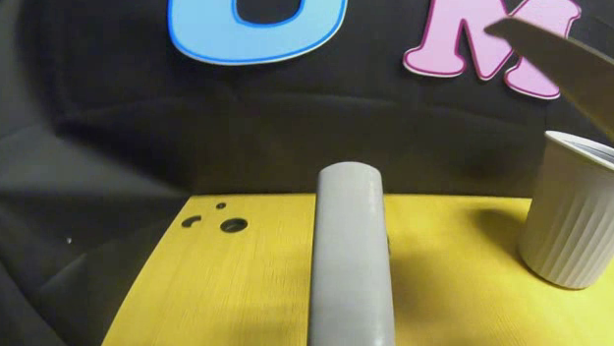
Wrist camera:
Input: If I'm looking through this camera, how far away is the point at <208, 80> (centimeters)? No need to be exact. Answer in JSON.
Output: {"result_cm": 54}
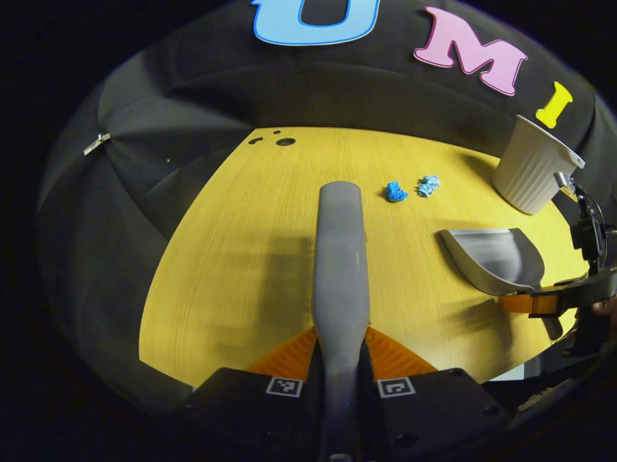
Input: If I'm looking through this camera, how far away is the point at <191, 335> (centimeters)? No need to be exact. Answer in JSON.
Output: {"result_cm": 20}
